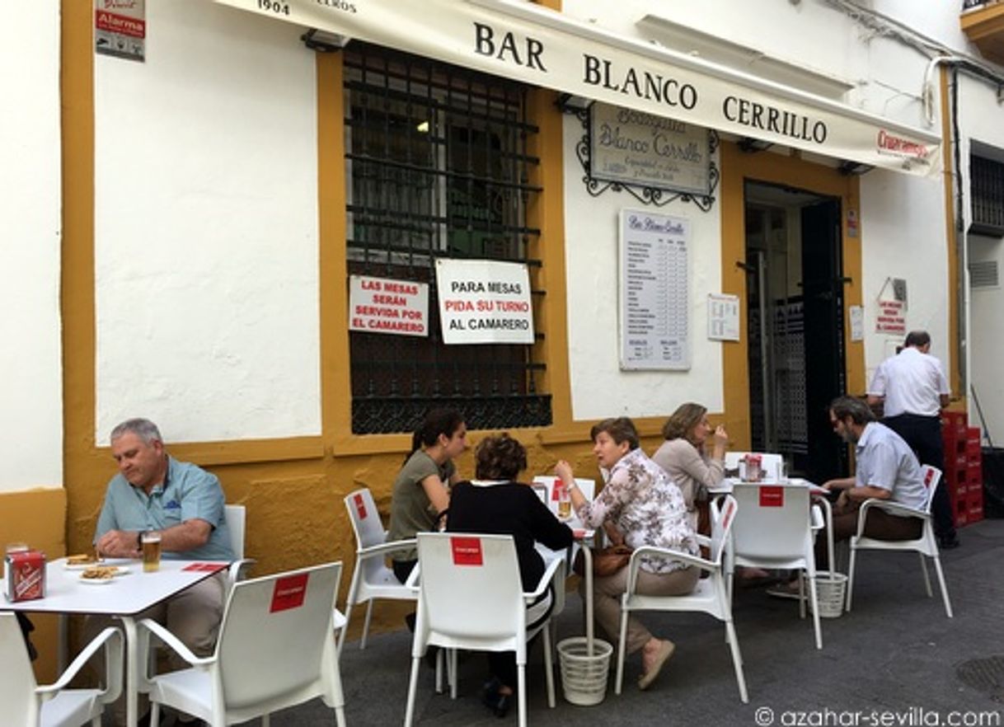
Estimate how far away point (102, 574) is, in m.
3.089
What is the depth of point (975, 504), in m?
7.785
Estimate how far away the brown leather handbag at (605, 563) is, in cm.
383.4
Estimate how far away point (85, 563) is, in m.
3.191
